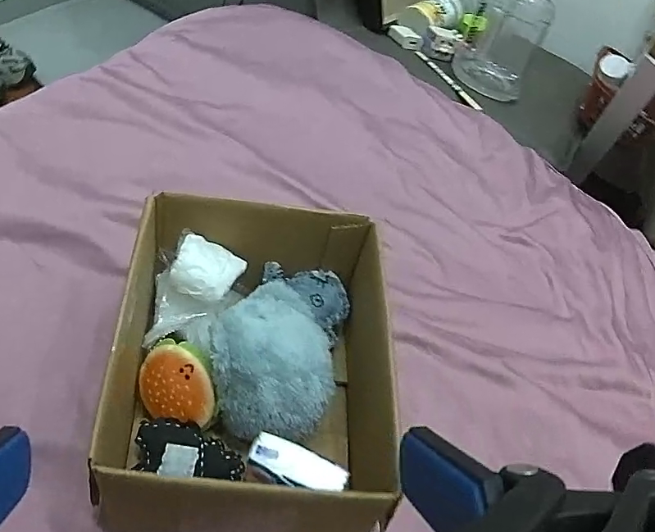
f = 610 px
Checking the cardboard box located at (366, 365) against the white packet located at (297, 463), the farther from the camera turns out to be the cardboard box.
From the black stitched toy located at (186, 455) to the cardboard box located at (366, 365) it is 12.0 cm.
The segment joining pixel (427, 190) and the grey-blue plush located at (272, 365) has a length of 32.9 cm.
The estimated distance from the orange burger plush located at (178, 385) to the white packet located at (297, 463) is 9.4 cm.
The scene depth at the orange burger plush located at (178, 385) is 34.3 cm.
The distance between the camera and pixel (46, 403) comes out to 35.3 cm.
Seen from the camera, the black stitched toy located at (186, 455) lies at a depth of 32.4 cm.
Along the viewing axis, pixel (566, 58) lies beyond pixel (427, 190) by 47.8 cm.
